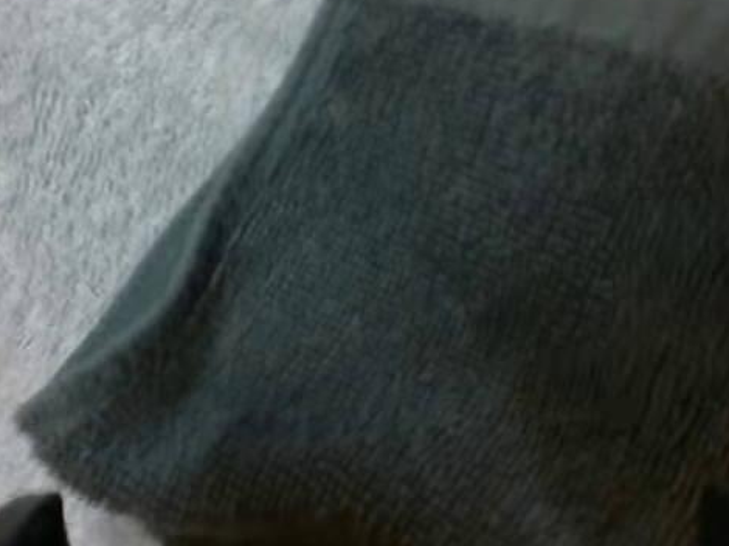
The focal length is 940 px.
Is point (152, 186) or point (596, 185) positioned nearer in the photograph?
point (596, 185)

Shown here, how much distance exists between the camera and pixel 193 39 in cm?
22.0

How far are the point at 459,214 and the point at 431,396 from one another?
2.8 cm

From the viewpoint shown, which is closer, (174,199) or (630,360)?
(630,360)

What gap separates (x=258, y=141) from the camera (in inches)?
6.16

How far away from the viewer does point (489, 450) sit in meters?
0.139

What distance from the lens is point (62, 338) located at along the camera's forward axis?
8.68 inches

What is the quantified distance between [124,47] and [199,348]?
0.103m

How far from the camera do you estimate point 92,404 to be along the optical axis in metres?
0.149

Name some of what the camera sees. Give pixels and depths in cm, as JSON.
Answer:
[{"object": "towel", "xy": [486, 259], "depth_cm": 14.5}]

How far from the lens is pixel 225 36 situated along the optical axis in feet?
0.719

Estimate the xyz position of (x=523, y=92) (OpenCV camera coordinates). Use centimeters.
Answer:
(2.4, -2.8, 14.7)

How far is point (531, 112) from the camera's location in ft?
0.480

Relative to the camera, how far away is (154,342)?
149 mm

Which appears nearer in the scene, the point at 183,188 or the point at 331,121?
the point at 331,121

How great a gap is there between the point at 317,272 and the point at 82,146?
3.90 inches

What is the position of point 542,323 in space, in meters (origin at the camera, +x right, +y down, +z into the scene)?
(0.026, 0.008, 0.142)

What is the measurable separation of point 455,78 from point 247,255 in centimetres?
4.3
